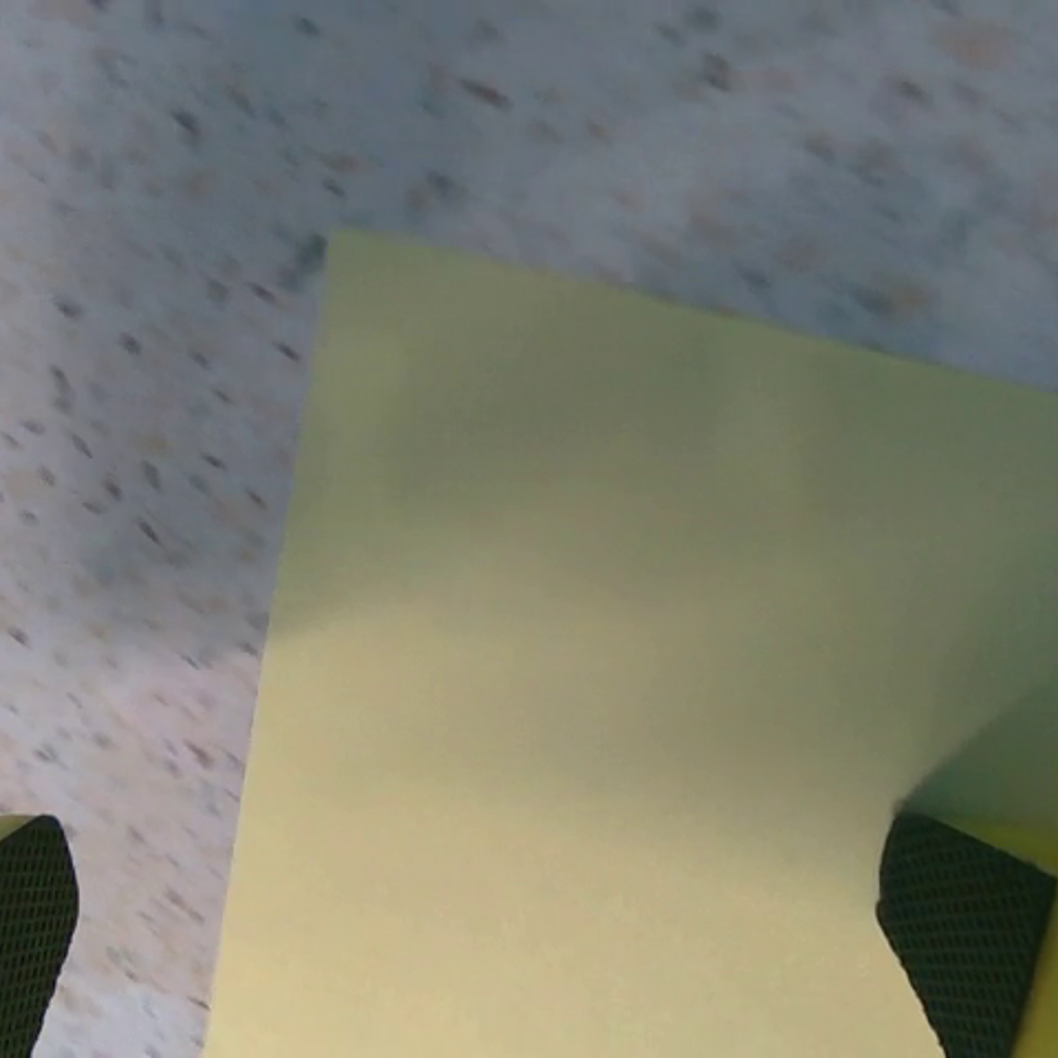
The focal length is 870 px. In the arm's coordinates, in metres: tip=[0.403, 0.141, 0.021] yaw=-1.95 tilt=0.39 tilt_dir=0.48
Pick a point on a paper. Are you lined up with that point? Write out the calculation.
Paper: pixel (646, 706)
Going straight down, the gripper lands at: (514, 805)
Error right in the image ≈ 0.015 m
Error up in the image ≈ 0.014 m
Image right, in the arm's axes = (cos(yaw), sin(yaw)) = (cos(-1.95), sin(-1.95)) = (-0.370, -0.929)
Image up, in the arm's axes = (-sin(yaw), cos(yaw)) = (0.929, -0.370)
Move = error right × image right + error up × image up = 0.015 × (-0.370, -0.929) + 0.014 × (0.929, -0.370) = (0.007, -0.019) m
New position = tip + move = (0.403, 0.141) + (0.007, -0.019) = (0.410, 0.122) m
Length of the move = √(0.007² + (-0.019)²) = 0.02025 m
Lined up (within 0.02 m)? 0.02025 ≥ 0.02, so no
